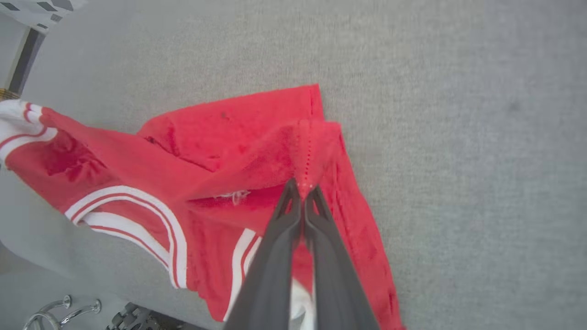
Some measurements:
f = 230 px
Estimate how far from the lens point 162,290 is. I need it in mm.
about 228 mm
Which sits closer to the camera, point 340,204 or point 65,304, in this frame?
point 340,204
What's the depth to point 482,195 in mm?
about 140 mm
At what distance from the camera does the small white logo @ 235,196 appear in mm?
about 179 mm
